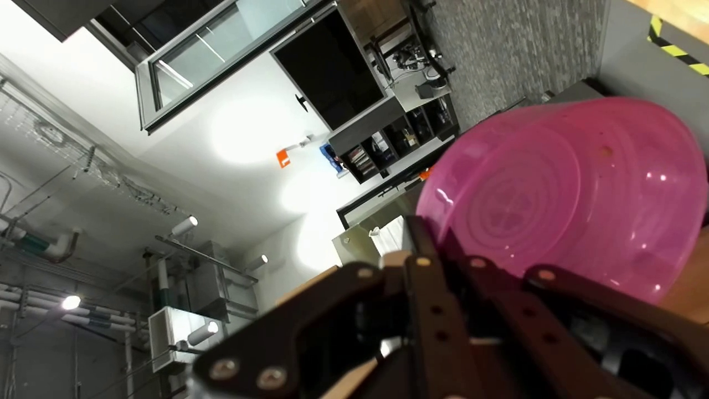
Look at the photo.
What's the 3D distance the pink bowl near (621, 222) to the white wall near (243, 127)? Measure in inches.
My estimate is 201.8 inches.
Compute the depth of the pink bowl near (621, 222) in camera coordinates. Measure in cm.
The pink bowl near (621, 222) sits about 19.1 centimeters away.
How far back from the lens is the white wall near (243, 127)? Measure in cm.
Looks like 500.9 centimeters.
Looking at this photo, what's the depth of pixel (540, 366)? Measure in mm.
Maybe 79 millimeters.
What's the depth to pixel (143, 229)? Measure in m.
The depth is 5.493 meters.
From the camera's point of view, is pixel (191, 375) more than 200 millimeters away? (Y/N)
N
